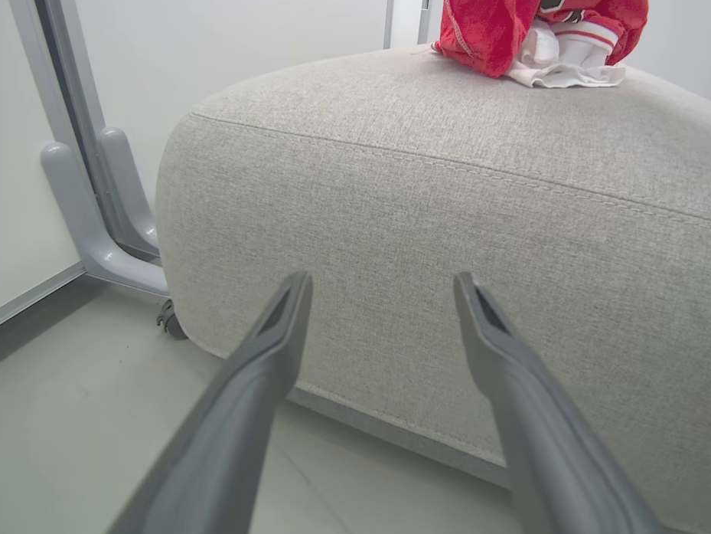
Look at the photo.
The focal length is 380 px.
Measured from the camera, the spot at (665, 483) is 22.8 centimetres away.
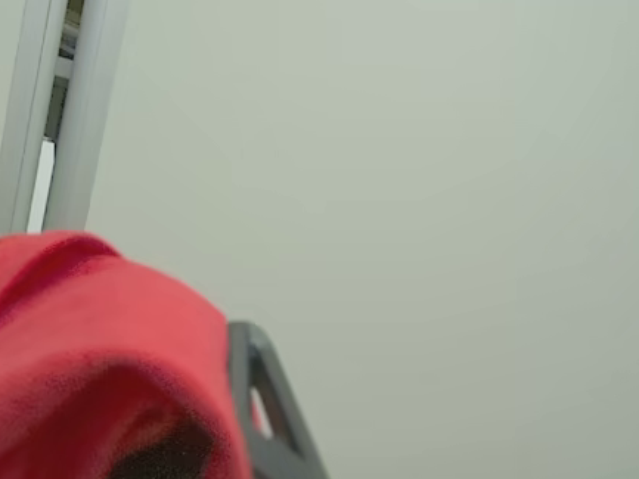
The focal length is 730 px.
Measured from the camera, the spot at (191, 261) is 65.3 centimetres away.
